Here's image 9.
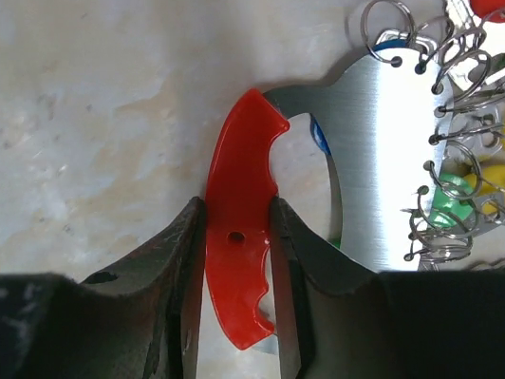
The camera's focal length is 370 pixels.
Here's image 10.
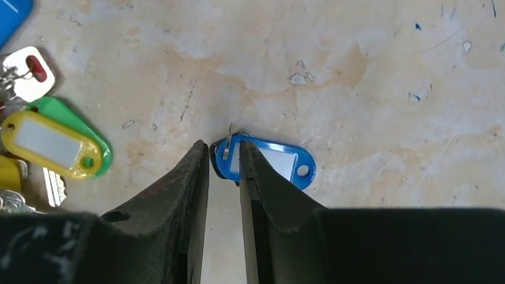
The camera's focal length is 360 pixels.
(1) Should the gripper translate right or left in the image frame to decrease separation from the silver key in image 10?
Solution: left
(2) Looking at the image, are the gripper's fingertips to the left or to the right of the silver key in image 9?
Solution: left
